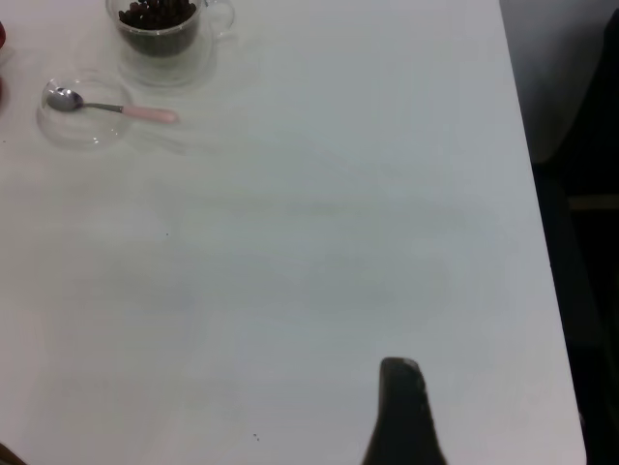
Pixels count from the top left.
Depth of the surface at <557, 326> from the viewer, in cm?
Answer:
48 cm
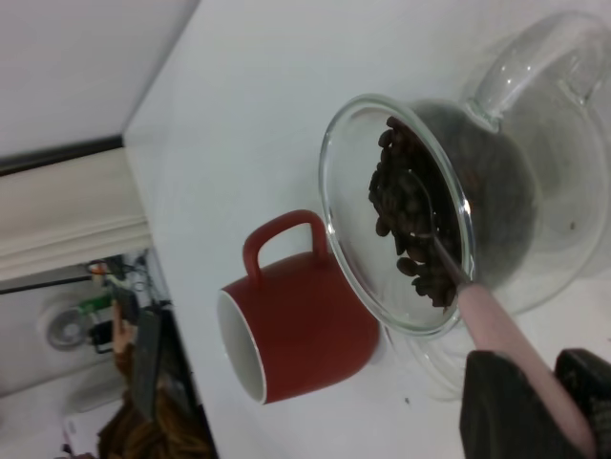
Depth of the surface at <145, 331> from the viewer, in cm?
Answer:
147 cm
